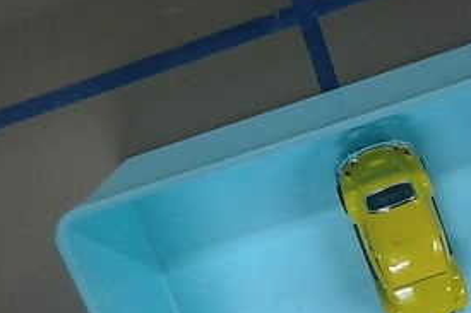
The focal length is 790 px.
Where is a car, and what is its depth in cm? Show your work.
Position in the image: (384, 187)
Edges: (363, 250), (441, 219)
Span in the image = sqrt((441 - 363)**2 + (250 - 219)**2) = 84 px
Actual span ~ 4.4 cm
Depth = focal length * actual span / span in the image = 790 * 4.4 / 84 = 41.4 cm
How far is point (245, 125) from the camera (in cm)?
41.2
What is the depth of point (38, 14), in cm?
41.8
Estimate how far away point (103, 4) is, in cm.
41.6
